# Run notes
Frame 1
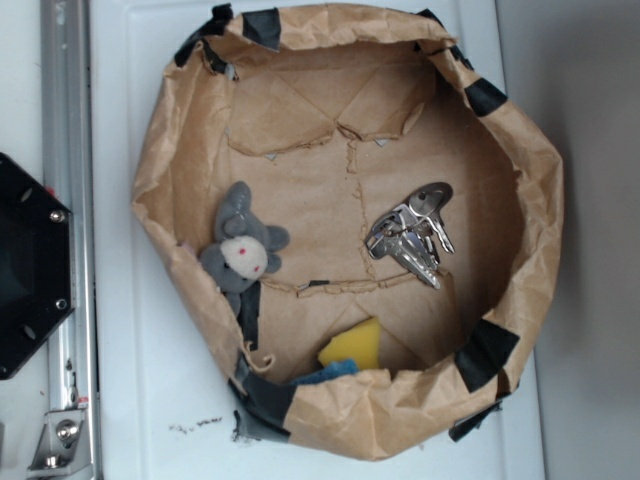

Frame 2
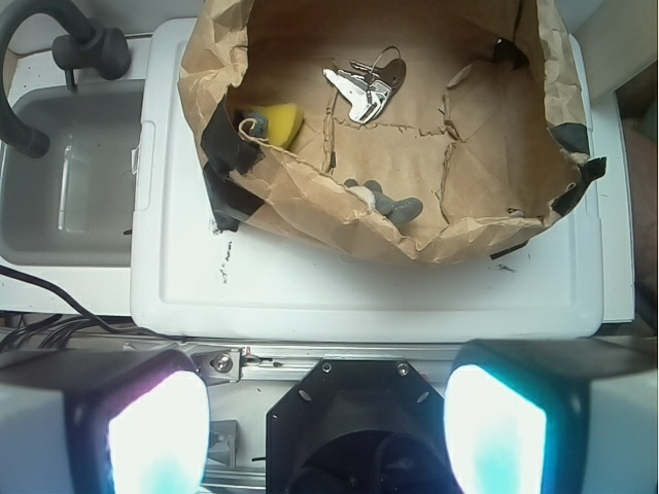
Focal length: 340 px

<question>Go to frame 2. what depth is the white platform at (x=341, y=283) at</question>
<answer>It's roughly 28.5 centimetres from the lens.</answer>
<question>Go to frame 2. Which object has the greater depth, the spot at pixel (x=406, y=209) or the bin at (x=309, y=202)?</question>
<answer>The spot at pixel (x=406, y=209) is deeper.</answer>
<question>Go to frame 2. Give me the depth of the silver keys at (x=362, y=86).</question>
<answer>Roughly 29.8 centimetres.</answer>
